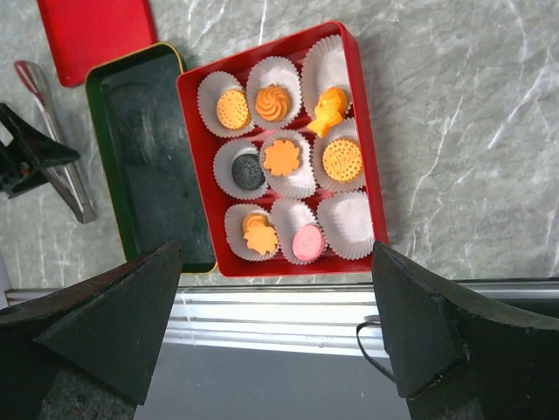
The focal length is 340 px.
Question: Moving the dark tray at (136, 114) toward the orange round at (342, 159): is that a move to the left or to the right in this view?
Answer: right

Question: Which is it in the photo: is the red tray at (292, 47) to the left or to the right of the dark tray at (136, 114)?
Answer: right

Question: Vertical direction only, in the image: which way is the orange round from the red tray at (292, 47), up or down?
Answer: down

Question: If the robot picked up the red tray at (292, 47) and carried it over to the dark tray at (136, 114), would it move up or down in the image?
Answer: down

